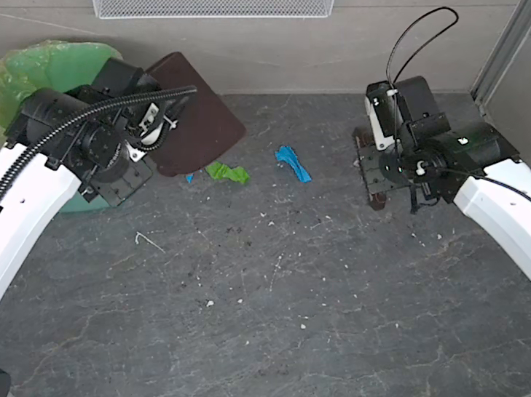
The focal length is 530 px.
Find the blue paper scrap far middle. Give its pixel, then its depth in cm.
(286, 153), 110.7 cm
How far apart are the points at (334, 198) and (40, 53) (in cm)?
62.5
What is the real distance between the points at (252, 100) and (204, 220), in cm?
34.3
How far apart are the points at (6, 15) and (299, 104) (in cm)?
66.6
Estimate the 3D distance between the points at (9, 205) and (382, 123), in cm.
43.2
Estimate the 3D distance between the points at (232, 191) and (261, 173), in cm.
7.7
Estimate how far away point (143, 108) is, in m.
0.566
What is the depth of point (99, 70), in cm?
54.6
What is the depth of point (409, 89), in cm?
60.7
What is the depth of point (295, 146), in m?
1.142
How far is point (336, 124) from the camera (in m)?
1.185
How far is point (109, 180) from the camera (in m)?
0.614
